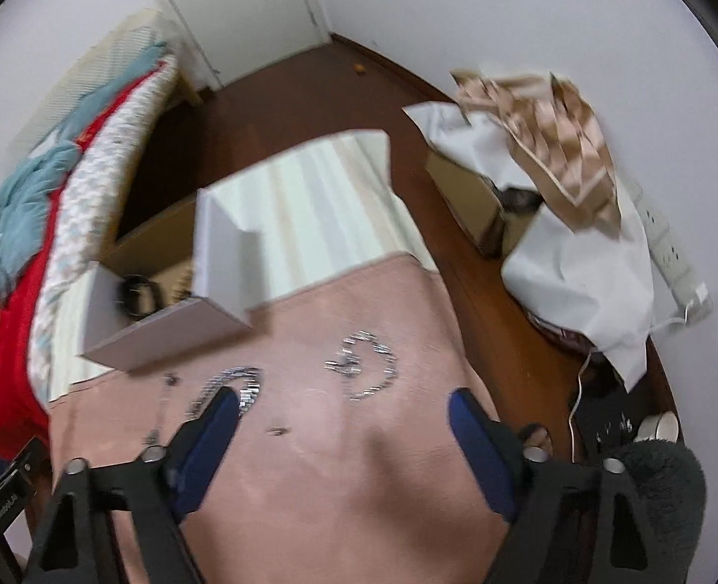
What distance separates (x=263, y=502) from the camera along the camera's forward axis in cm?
18.2

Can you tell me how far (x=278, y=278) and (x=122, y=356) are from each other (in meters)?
0.17

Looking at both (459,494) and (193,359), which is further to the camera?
(193,359)

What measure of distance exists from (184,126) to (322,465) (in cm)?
203.5

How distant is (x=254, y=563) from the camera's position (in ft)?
0.51

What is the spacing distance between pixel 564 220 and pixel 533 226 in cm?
7.1

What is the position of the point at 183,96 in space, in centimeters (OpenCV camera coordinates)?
(-119.9, -140.3, 154.7)

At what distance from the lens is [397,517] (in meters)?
0.16

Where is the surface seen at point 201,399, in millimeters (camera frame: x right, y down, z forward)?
(-136, 93, 228)

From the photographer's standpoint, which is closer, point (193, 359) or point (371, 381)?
point (371, 381)

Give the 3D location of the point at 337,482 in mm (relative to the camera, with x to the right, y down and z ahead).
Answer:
(-13, 132, 183)

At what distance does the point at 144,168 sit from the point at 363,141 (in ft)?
5.55

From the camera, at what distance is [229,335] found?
24.7cm

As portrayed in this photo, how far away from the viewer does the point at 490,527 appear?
0.485ft

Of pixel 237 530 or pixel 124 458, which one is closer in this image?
pixel 237 530

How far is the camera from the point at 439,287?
0.888ft

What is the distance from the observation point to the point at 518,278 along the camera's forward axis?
1.826 ft

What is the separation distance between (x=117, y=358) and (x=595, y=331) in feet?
2.19

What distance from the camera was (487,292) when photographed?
0.67 m

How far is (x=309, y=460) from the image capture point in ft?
0.63

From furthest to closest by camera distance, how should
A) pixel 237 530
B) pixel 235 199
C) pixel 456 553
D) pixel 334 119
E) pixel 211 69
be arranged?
pixel 211 69 → pixel 334 119 → pixel 235 199 → pixel 237 530 → pixel 456 553

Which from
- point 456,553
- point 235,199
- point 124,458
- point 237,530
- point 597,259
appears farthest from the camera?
point 597,259

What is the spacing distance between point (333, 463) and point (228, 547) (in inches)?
4.93
